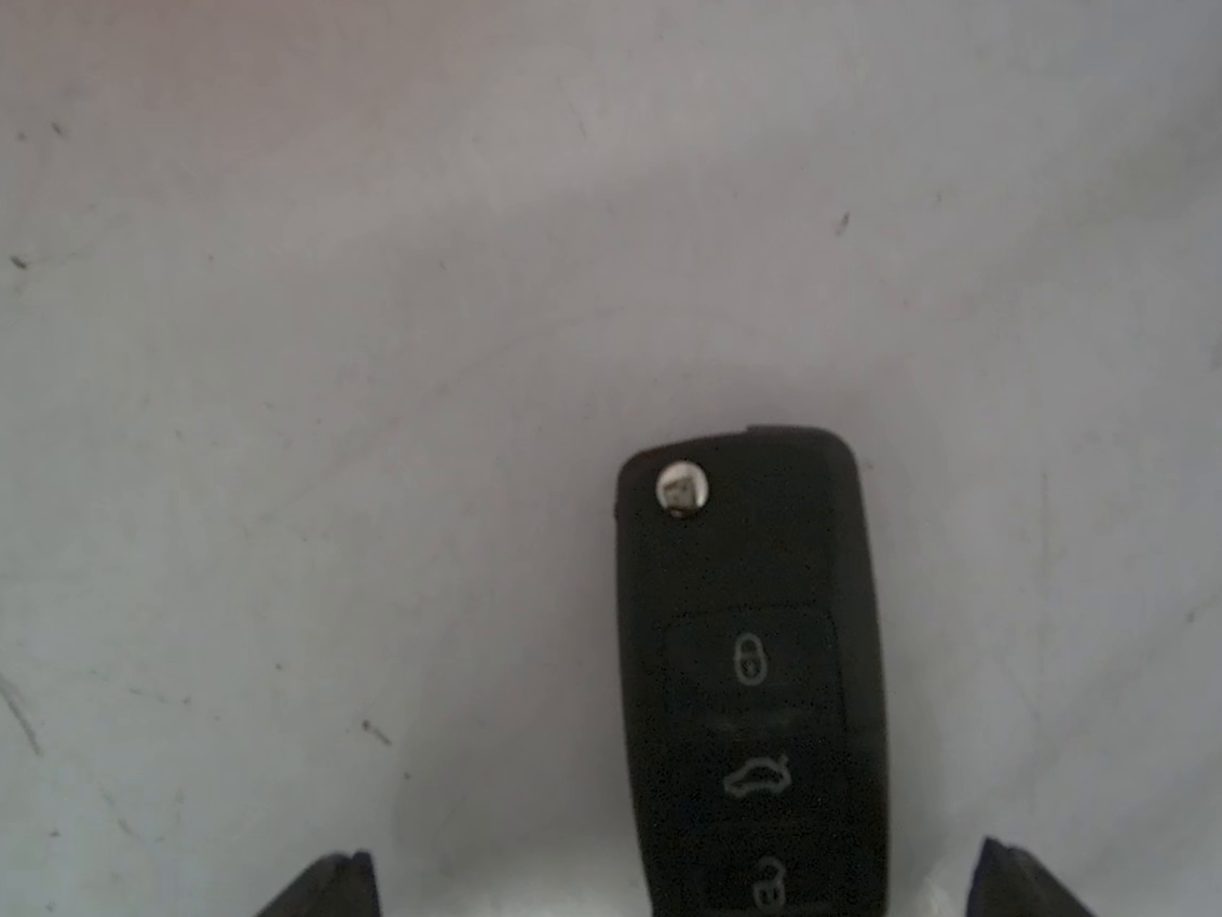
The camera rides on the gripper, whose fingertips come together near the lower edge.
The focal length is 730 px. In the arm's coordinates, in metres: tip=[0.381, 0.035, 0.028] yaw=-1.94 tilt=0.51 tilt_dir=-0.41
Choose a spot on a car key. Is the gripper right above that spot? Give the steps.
Car key: pixel (748, 697)
Where the gripper would land: (676, 896)
Error right in the image ≈ 0.009 m
Error up in the image ≈ 0.025 m
Image right, in the arm's axes = (cos(yaw), sin(yaw)) = (cos(-1.94), sin(-1.94)) = (-0.361, -0.933)
Image up, in the arm's axes = (-sin(yaw), cos(yaw)) = (0.933, -0.361)
Move = error right × image right + error up × image up = 0.009 × (-0.361, -0.933) + 0.025 × (0.933, -0.361) = (0.020, -0.017) m
New position = tip + move = (0.381, 0.035) + (0.020, -0.017) = (0.401, 0.018) m
Distance to move = √(0.020² + (-0.017)²) = 0.026 m
Lined up (within 0.02 m)? 0.026 ≥ 0.02, so no
